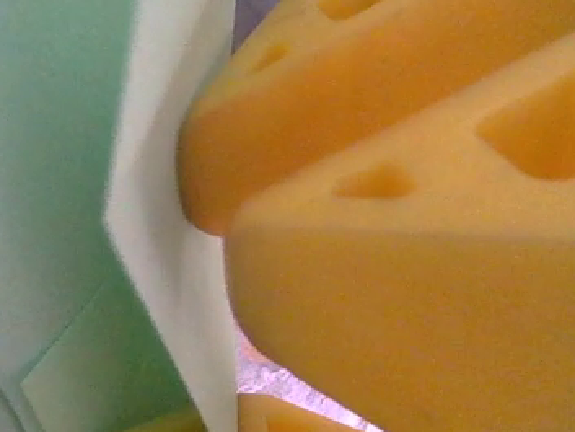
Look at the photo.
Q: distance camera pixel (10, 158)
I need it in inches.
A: 2.3 inches
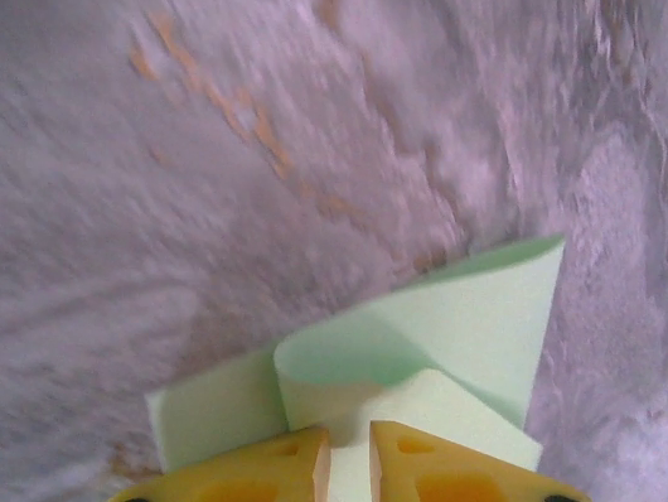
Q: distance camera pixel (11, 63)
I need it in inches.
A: 1.8 inches
